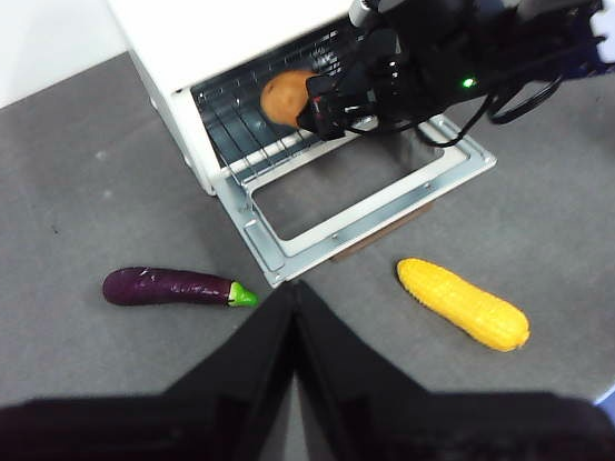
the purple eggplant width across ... 0.036 m.
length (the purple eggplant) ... 0.160 m.
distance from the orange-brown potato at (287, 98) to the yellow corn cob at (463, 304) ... 0.272 m.
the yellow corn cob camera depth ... 0.487 m.
